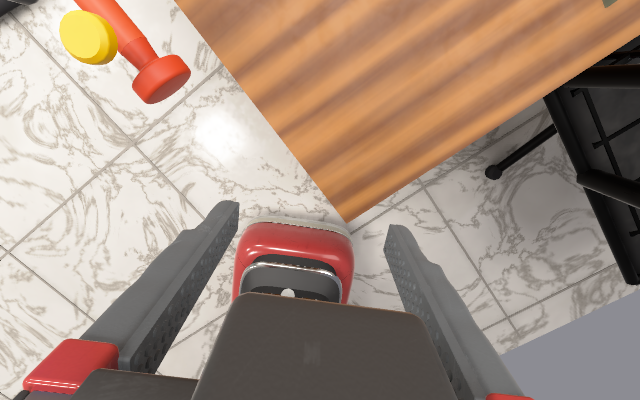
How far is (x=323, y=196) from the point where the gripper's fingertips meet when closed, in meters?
1.064

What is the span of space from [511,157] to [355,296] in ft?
2.798

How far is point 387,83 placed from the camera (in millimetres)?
369

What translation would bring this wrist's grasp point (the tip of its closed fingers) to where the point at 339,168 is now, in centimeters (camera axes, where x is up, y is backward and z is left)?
(5.6, -23.9, -3.0)

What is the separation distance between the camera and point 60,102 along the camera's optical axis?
1.107 metres

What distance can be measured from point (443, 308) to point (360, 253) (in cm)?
124.4

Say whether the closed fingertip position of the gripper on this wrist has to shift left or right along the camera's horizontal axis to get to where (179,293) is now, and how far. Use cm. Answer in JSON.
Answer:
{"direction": "left", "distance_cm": 4.0}

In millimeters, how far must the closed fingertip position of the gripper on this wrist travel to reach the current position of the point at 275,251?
915

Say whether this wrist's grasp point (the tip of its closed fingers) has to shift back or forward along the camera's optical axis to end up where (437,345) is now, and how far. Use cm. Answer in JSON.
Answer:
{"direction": "back", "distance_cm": 7.2}

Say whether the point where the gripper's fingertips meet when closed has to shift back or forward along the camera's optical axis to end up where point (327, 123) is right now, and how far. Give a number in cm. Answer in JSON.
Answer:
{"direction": "forward", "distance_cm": 21.8}

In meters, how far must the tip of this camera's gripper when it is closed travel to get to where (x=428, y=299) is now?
0.076

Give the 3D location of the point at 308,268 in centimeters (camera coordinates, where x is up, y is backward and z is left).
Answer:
(-23.2, -103.8, 3.9)

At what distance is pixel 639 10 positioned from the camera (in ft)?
1.117

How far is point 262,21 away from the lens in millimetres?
346

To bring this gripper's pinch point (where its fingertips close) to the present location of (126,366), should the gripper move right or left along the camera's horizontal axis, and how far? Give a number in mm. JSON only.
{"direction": "left", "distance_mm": 41}

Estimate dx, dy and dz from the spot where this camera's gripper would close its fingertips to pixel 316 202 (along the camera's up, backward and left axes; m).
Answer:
(0.005, -1.073, 0.011)

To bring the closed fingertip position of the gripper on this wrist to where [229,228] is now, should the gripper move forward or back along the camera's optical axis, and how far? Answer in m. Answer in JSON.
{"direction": "back", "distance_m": 0.020}

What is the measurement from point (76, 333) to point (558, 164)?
2.267m

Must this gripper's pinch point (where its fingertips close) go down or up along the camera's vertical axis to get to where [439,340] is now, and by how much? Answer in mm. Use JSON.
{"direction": "down", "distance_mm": 29}

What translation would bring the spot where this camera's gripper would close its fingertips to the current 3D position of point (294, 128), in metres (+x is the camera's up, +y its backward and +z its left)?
(0.105, -0.220, 0.029)
